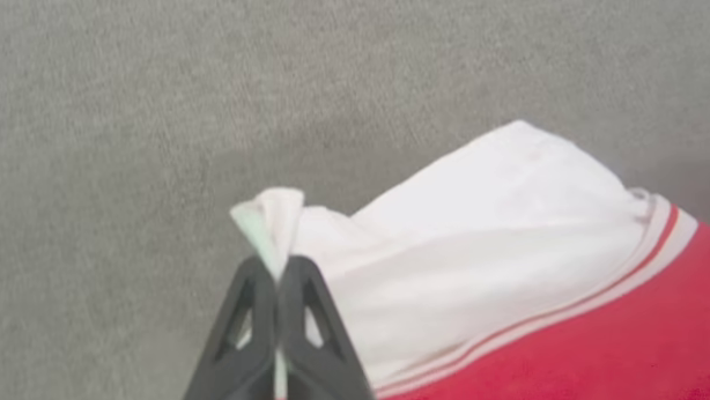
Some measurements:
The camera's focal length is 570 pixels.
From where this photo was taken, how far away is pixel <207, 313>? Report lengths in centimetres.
21.9 cm
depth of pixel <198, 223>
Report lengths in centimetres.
22.9 cm
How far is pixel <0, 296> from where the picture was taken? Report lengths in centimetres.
20.4 cm
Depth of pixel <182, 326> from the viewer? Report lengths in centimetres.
21.5 cm
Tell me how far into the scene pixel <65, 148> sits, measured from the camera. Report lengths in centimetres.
22.7 cm
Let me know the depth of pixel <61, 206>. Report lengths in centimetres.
21.9 cm
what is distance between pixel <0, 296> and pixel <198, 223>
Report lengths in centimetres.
8.2 cm
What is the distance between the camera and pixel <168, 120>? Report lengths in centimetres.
24.0 cm
